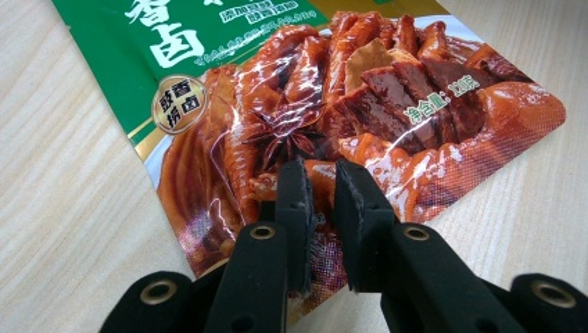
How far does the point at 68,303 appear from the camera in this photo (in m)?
0.099

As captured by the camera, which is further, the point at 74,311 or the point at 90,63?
the point at 90,63

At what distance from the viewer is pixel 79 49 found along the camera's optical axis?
0.140 meters

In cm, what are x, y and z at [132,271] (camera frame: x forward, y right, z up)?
(10.4, -5.6, -3.6)

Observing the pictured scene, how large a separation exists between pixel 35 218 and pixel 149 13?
0.097 metres

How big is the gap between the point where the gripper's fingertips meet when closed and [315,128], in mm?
22

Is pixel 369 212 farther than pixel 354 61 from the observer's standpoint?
No

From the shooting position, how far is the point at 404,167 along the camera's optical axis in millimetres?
112

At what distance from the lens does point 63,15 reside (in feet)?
0.454

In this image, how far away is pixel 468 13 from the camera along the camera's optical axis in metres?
0.157

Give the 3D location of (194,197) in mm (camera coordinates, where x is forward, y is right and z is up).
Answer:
(107, -35, -11)

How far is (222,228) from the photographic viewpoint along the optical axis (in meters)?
0.103

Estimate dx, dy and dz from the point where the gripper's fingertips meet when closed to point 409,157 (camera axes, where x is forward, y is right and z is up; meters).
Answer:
(0.000, 0.034, 0.011)

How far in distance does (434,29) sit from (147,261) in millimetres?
161

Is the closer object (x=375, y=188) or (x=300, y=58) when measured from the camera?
(x=375, y=188)

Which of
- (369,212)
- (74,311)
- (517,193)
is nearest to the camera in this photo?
(369,212)

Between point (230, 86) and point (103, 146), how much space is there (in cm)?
5.7

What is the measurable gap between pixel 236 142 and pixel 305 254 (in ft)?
0.173

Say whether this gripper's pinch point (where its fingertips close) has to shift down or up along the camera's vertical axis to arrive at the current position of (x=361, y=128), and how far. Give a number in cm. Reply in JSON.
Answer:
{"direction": "up", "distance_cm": 2.2}

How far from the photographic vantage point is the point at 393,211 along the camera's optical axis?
0.231 feet

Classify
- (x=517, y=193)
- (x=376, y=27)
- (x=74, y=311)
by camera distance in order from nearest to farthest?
(x=74, y=311) < (x=517, y=193) < (x=376, y=27)

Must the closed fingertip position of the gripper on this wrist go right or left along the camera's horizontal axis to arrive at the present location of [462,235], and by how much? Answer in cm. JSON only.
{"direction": "right", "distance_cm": 5.3}

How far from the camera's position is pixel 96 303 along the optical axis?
0.100m

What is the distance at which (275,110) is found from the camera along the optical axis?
4.63 inches

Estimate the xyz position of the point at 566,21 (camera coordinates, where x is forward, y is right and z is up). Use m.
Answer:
(0.156, 0.142, 0.076)

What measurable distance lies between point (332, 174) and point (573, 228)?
0.099 meters
